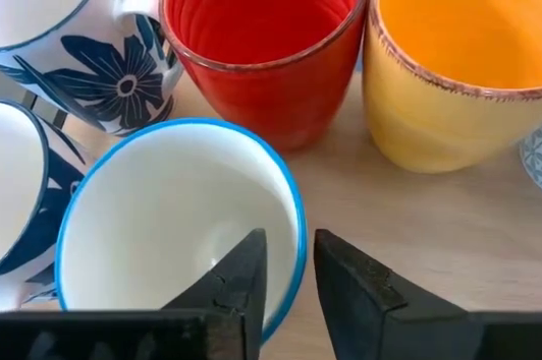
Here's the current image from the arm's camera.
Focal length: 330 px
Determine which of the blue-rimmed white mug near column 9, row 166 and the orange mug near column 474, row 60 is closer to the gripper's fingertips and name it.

blue-rimmed white mug

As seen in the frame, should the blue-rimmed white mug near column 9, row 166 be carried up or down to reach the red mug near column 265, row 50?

up

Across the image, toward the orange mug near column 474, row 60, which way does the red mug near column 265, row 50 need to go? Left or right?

right

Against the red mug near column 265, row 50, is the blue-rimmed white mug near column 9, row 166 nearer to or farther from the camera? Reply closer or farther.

closer

